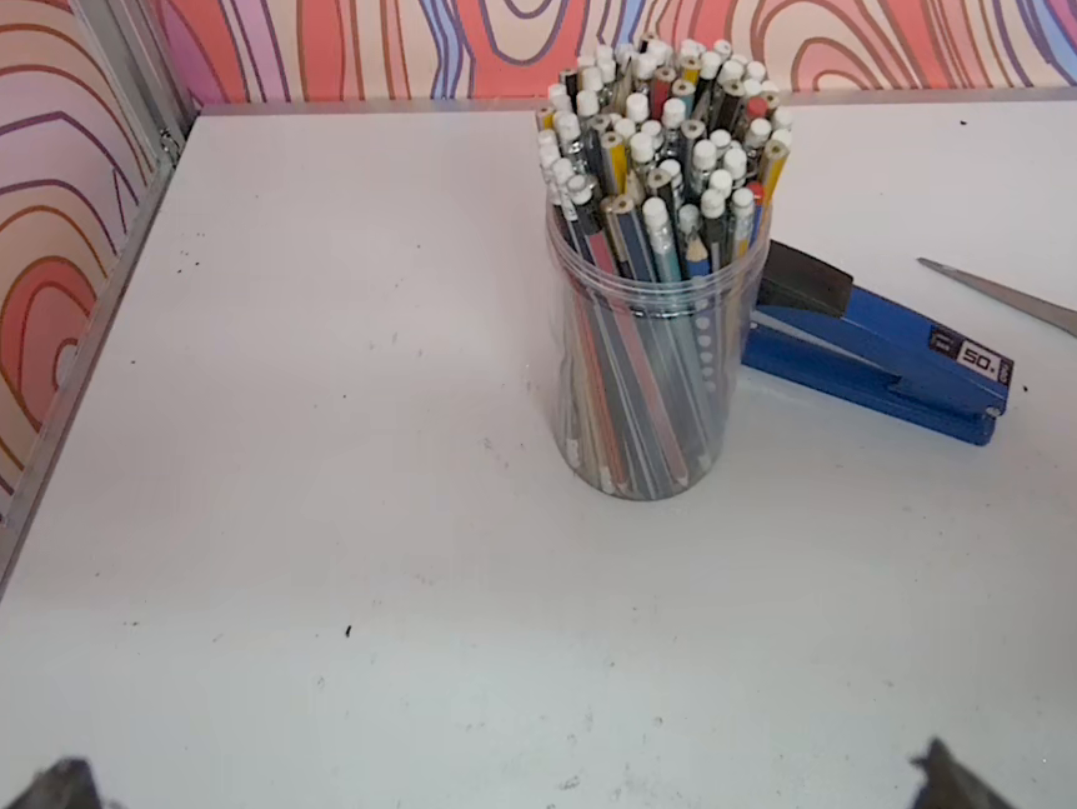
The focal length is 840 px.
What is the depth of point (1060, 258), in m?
0.47
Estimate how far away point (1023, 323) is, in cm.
45.0
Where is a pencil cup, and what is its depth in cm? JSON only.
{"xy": [644, 336], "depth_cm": 31.6}
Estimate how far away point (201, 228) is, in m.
0.54
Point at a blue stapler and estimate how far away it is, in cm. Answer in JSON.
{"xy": [835, 336], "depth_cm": 40.6}
